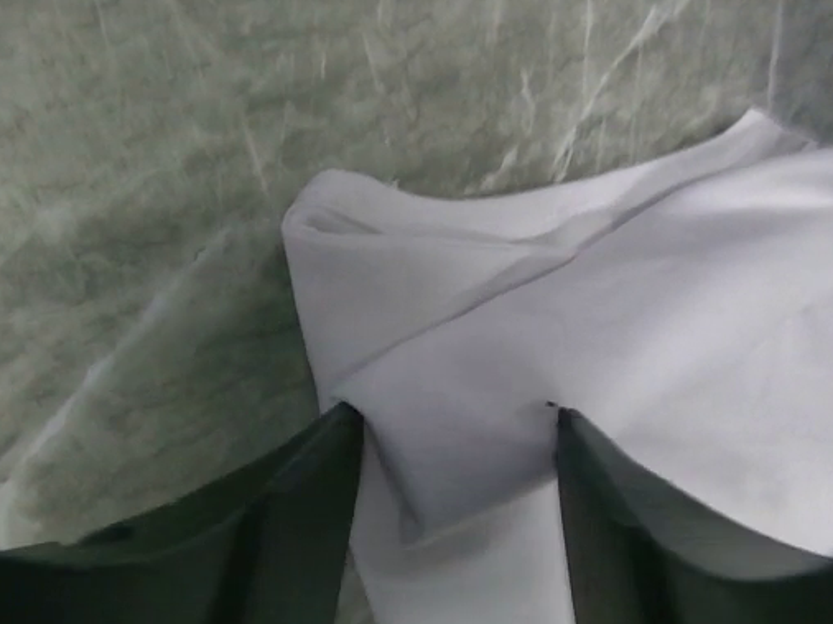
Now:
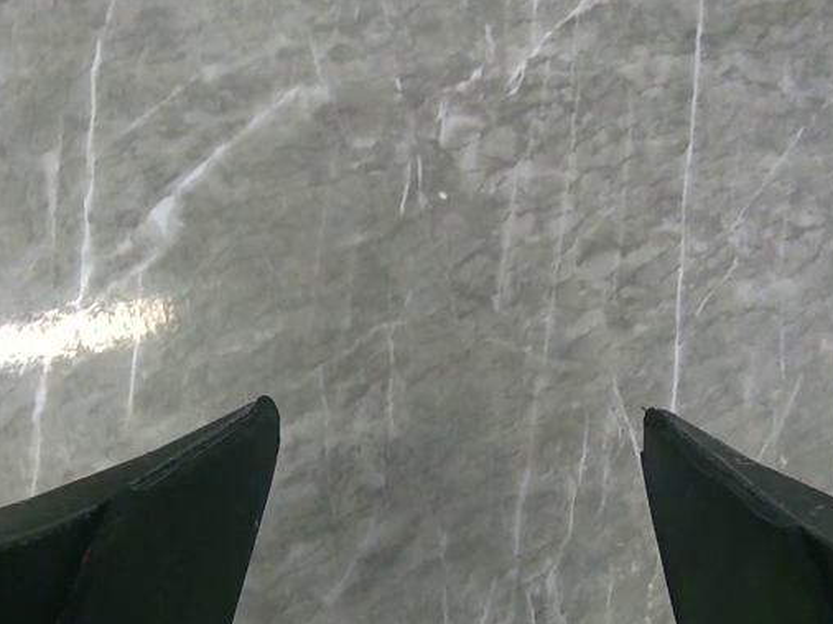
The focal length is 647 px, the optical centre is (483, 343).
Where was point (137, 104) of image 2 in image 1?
out of view
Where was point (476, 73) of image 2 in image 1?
[510, 157]
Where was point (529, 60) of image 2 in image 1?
[579, 125]
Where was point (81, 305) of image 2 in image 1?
out of view
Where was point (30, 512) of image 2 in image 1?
on the gripper
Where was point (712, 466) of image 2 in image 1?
on the gripper
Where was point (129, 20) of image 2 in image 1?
out of view
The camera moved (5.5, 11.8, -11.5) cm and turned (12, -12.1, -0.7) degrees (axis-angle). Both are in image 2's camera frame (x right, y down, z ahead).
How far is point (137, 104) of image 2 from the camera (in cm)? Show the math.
In image 1: out of view, so can't triangulate
Estimated depth ≈ 25.9 cm
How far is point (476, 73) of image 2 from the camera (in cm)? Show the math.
In image 1: (510, 157)
Lens distortion: small
Corrected for the turn = (510, 157) rotated by (-12, 12.1, 0.7) degrees = (648, 295)
Parallax in y = 295 − 73 = 222 px
Pixels from centre = 295 − 343 = -48 px
Depth = (focal length × move down − pixels from centre × move ahead) / parallax = (647 × 11.8 − (-48) × (-11.5)) / 222 = (7634.6 − 552) / 222 = 7082.6 / 222 = 31.9 cm
